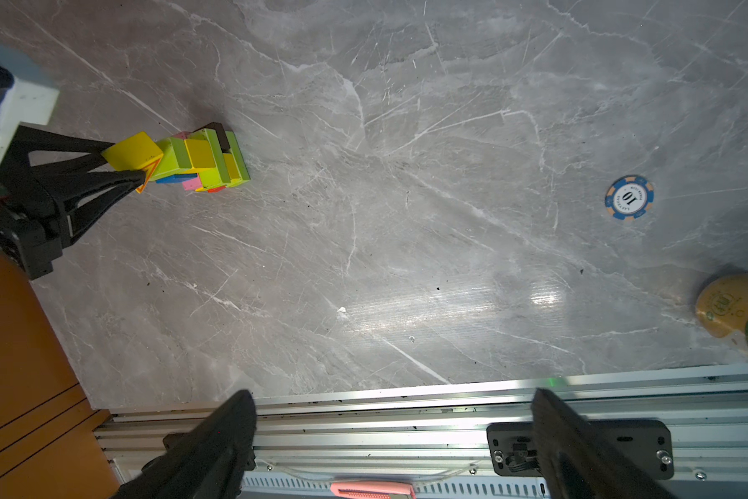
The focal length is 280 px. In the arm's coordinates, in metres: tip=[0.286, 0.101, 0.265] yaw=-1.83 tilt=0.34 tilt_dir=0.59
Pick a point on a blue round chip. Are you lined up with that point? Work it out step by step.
Blue round chip: at (628, 197)
Going straight down, the gripper lands at: (445, 235)
Error right in the image ≈ 0.177 m
Error up in the image ≈ 0.046 m
Image right, in the arm's axes = (cos(yaw), sin(yaw)) = (cos(-1.83), sin(-1.83)) = (-0.256, -0.967)
Image up, in the arm's axes = (-sin(yaw), cos(yaw)) = (0.967, -0.256)
Move = error right × image right + error up × image up = 0.177 × (-0.256, -0.967) + 0.046 × (0.967, -0.256) = (-0.001, -0.183) m
Goal = tip + move = (0.286, 0.101) + (-0.001, -0.183) = (0.285, -0.082) m
Distance to move = √((-0.001)² + (-0.183)²) = 0.183 m
Lined up (within 0.02 m)? 0.183 ≥ 0.02, so no
